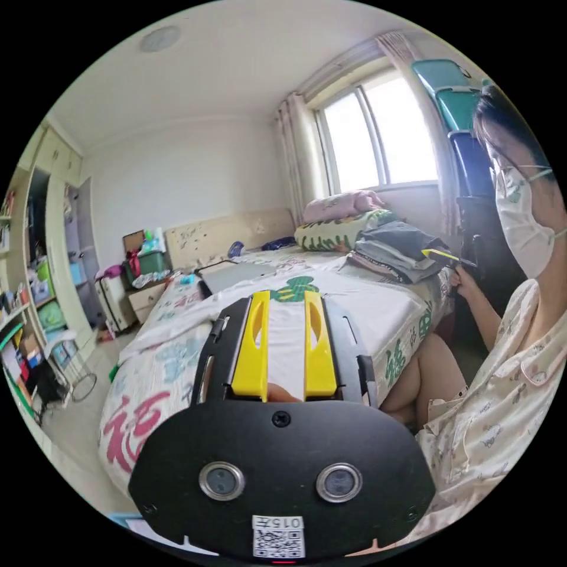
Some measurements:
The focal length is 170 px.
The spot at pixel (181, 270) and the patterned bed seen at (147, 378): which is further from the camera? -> spot at pixel (181, 270)
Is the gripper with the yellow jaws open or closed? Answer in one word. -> Open
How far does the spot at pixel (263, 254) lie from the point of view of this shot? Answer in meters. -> 3.13
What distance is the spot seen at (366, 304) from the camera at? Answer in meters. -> 0.72
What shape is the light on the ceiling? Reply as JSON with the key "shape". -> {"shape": "round"}
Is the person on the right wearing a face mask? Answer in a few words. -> Yes, a white one.
